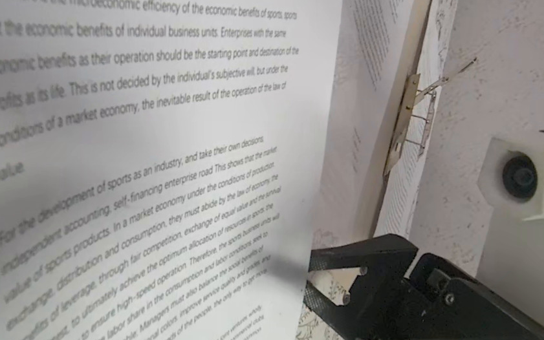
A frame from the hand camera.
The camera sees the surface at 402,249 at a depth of 26.1 cm.
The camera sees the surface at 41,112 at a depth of 9.1 cm.
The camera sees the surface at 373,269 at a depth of 26.2 cm.
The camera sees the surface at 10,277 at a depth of 8.9 cm.
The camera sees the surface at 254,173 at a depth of 19.5 cm.
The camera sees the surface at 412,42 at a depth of 46.6 cm.
